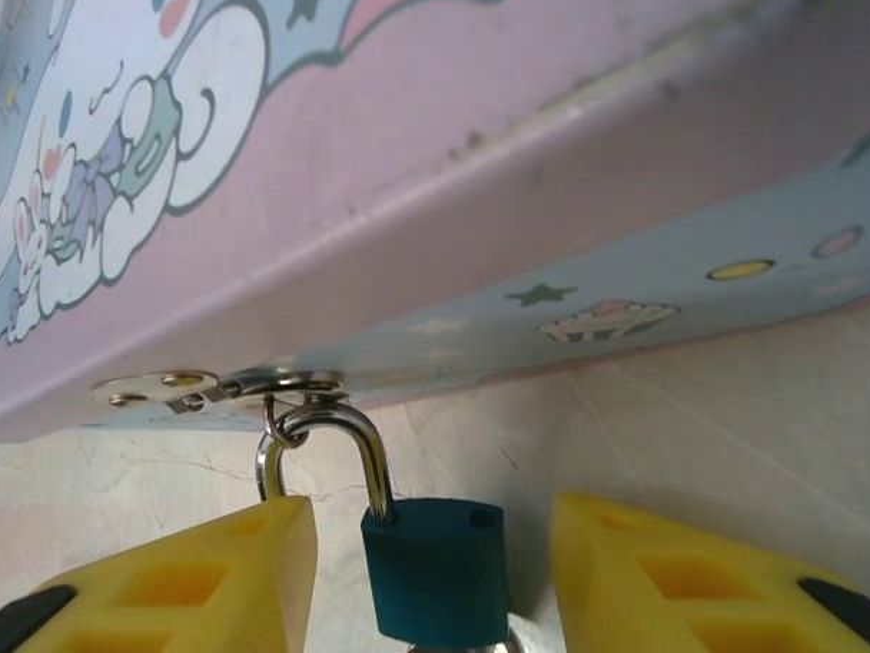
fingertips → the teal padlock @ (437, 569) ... 0.008 m.
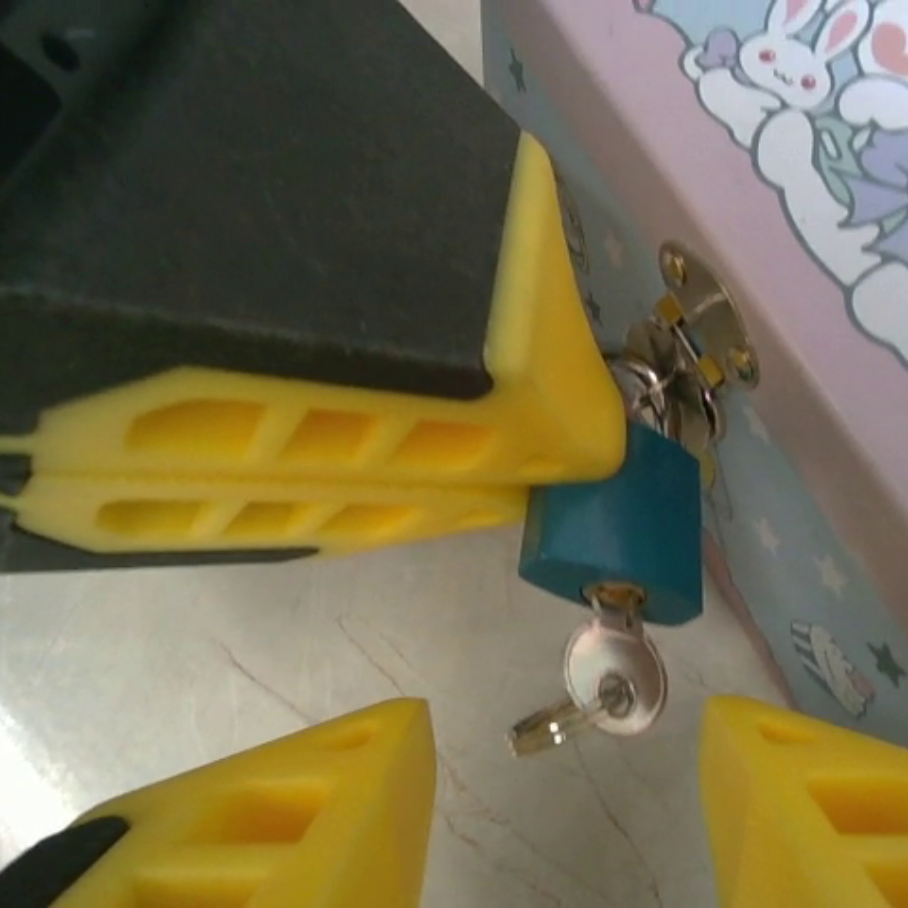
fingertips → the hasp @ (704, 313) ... 0.058 m.
